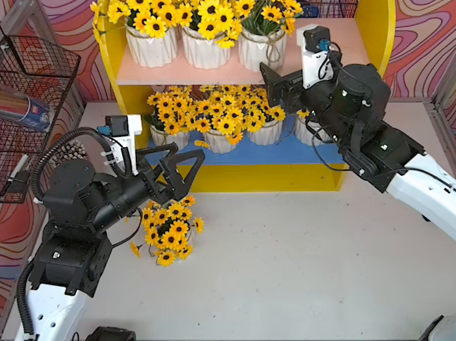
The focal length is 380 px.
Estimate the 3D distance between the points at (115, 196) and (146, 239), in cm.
26.9
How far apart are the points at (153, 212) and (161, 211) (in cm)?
2.4
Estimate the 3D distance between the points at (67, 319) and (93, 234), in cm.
10.4
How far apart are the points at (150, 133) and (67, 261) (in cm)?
45.3
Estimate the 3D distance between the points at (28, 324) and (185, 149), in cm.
53.2
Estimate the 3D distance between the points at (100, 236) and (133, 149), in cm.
13.0
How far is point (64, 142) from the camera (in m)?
0.441
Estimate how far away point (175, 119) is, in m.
0.819
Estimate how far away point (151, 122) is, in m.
0.870
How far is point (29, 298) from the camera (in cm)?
45.6
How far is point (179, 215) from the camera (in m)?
0.801
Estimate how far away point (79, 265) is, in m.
0.477
